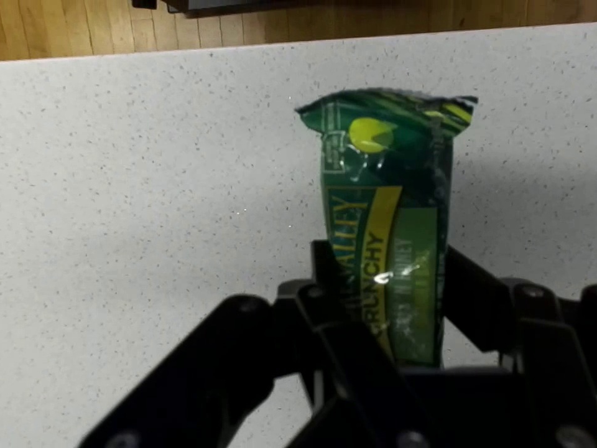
1. Can you tell how far pixel (407, 47) is from the camera? Round it.
35 cm
2. how far is it the counter @ (84, 217) to the bar @ (383, 186)
Round it.
35 cm
3. How much is the distance from pixel (360, 229) to pixel (89, 240)? Round it.
35 cm
4. Range to pixel (490, 128)? Round it.
36 cm
5. Which is further into the scene, the counter @ (84, 217) or the bar @ (383, 186)?
The counter
6. what's the real distance pixel (490, 128) to pixel (303, 406)
Round it.
31 cm
7. Find the distance between pixel (360, 229) and the camera. Round it.
14 cm
